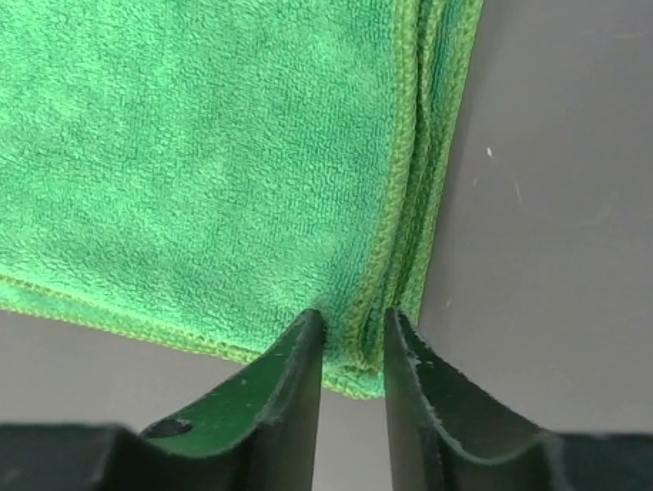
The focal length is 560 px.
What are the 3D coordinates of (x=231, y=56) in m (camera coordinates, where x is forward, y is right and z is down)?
(0.154, -0.026, -0.052)

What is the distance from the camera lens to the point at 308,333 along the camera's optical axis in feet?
0.402

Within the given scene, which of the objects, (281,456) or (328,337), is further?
(328,337)

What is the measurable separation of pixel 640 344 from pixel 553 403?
31 mm

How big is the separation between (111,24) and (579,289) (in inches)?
5.96

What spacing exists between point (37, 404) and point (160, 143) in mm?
122

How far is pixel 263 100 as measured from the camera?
0.510 feet

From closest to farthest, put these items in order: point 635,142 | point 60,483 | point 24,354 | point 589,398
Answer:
1. point 60,483
2. point 635,142
3. point 589,398
4. point 24,354

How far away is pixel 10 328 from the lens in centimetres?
21.3

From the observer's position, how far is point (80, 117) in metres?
0.170

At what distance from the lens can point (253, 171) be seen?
0.161 metres

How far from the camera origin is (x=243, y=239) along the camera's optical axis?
166 mm

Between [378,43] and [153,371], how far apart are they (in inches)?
5.29

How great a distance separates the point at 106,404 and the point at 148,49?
0.128 m

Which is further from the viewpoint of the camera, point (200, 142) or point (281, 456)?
point (200, 142)

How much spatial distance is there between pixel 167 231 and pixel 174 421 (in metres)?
0.101

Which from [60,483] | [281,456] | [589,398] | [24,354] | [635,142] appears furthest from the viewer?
[24,354]

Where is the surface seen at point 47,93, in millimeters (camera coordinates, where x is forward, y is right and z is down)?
(171, -83, -45)

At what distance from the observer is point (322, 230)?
158 millimetres

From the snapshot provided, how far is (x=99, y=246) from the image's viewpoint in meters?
0.174

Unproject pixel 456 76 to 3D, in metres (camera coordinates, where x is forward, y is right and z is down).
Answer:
(0.144, 0.034, -0.044)

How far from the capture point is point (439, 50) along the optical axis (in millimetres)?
143

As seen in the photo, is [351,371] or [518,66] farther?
[351,371]
